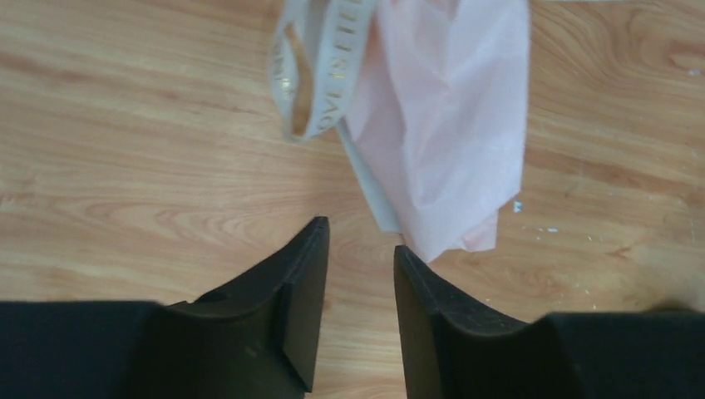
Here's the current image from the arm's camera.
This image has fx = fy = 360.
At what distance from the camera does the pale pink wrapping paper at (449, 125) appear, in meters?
0.19 metres.

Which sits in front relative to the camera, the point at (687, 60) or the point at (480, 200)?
The point at (480, 200).

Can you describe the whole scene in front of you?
I'm looking at a light brown surface with a wood-grain pattern, and my dark gripper fingers reach in from the bottom of the view. A crumpled pale pink sheet of cloth or paper lies toward the top, beside a pale looped strip with markings on it. A few small light specks are scattered on the right, and a dark shape sits at the lower right edge.

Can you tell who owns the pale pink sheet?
No, I can't tell who owns it from this photo.

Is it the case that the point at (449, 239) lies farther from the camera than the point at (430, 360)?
Yes.

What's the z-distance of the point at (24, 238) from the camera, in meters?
0.23 metres.

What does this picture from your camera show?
It shows my two dark gripper fingers over a wood-grain surface, with a pale pink sheet of soft-looking material and a pale looped strip with markings near the top.

